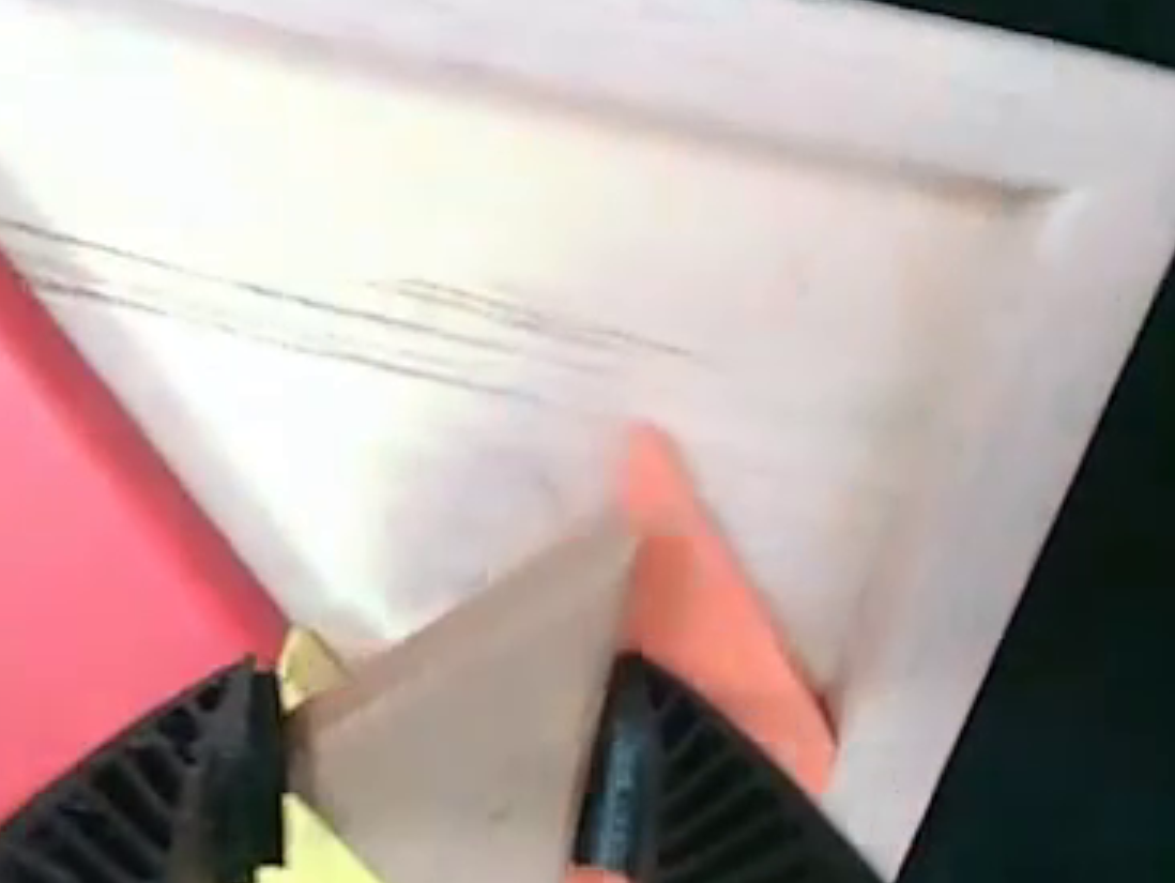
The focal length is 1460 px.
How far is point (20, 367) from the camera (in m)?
0.13
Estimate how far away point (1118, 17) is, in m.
0.11
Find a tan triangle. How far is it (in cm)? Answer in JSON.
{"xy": [441, 762], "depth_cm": 12.7}
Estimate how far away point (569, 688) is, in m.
0.12
